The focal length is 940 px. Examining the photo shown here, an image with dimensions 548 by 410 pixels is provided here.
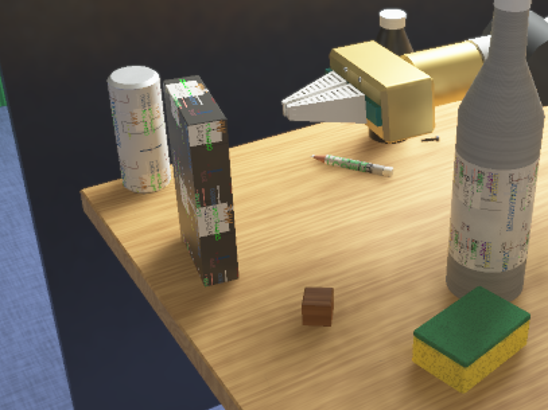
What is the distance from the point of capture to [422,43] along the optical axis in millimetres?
1537

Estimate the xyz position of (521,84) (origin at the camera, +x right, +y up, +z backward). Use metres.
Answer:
(0.206, 0.101, -0.765)

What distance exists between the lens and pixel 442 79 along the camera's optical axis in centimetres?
89.9

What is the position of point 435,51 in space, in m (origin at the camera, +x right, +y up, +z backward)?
(0.158, 0.151, -0.911)

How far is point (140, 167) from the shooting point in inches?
41.05

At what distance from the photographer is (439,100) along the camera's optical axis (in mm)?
910

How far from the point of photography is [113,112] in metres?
1.020

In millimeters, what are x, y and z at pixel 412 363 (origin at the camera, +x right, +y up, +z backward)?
(121, -139, -810)

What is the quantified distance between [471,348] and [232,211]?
25.9 cm

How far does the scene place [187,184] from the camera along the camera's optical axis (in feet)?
2.906

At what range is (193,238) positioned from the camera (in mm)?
921

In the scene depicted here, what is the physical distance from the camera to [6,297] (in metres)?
2.010

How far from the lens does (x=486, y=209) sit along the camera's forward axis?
32.03 inches
